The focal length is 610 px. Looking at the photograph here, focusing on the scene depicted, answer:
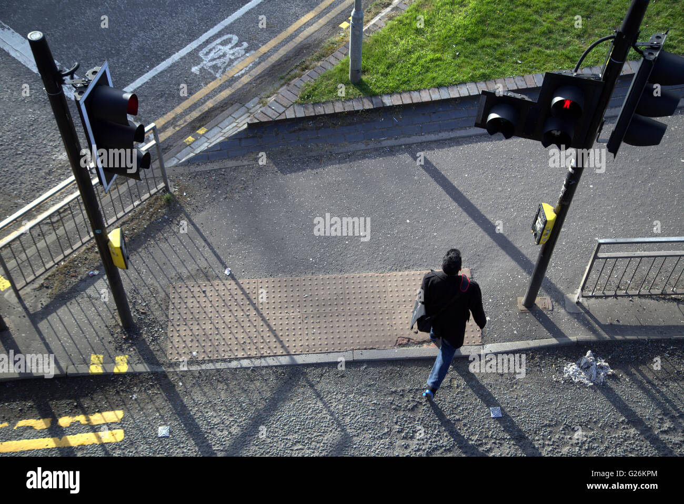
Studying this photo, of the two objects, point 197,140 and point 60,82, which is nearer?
point 60,82

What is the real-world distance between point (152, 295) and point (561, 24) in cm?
815

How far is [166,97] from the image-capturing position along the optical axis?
10281 mm

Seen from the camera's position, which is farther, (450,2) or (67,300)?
(450,2)

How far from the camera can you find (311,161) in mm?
9156

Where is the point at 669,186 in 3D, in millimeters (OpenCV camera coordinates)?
(4753, -951, 8828)

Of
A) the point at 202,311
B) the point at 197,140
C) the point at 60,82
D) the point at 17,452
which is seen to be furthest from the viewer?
the point at 197,140

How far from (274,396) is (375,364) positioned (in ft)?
4.00

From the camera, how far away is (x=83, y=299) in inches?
299

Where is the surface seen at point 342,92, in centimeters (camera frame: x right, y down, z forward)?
(0, -258, 983)

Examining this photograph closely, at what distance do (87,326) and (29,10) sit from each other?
724cm

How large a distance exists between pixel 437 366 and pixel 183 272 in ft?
11.5

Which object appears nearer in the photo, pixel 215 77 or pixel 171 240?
pixel 171 240

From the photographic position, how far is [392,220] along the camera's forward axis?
8.47 meters

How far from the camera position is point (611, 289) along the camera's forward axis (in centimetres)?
772

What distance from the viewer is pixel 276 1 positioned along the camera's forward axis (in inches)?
468

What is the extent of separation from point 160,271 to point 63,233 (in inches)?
67.2

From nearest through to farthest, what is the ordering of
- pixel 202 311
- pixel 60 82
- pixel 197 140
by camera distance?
pixel 60 82, pixel 202 311, pixel 197 140

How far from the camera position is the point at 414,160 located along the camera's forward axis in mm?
9148

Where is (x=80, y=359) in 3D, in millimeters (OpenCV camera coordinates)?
(-3031, 1240, 7043)

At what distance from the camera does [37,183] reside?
907 cm

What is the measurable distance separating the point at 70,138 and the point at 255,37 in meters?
6.60

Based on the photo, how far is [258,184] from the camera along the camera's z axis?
8.90 meters
